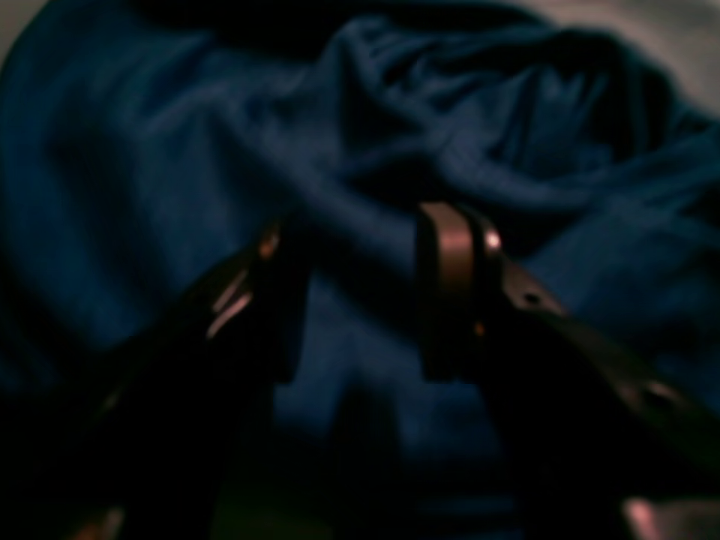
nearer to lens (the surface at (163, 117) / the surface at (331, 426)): The surface at (331, 426).
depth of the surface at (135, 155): 0.16 meters.
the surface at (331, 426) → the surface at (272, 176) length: 0.10 meters.
